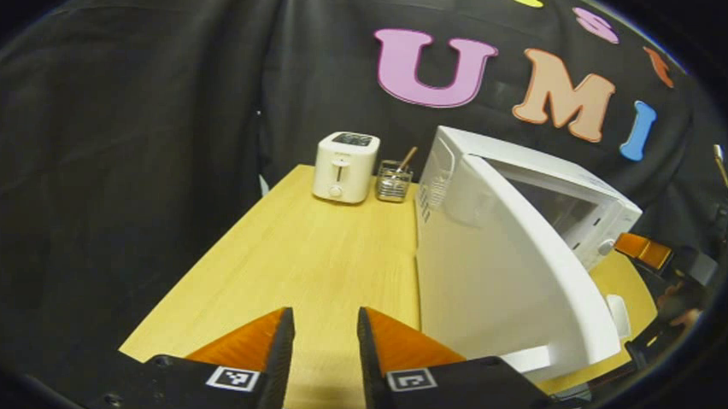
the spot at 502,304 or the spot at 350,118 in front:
The spot at 502,304
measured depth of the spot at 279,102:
0.726 metres
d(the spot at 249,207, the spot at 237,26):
0.661 metres
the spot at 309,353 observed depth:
0.280 metres
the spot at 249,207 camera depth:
0.880 metres
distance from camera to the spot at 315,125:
0.779 metres
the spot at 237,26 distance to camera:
0.499 metres
